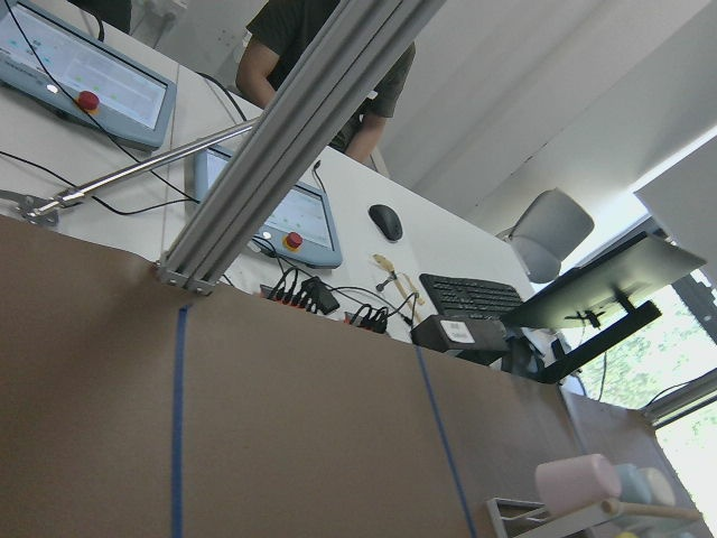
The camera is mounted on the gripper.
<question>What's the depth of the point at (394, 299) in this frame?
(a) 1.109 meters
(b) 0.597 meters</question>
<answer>(a) 1.109 meters</answer>
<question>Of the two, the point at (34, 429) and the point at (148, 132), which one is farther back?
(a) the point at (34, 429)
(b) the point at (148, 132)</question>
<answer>(b) the point at (148, 132)</answer>
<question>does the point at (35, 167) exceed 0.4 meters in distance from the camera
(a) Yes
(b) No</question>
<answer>(a) Yes</answer>
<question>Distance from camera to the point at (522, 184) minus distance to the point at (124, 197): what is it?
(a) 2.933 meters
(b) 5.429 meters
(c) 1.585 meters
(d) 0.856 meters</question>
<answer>(c) 1.585 meters</answer>
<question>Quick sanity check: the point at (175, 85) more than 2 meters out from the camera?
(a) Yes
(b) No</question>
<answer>(b) No</answer>
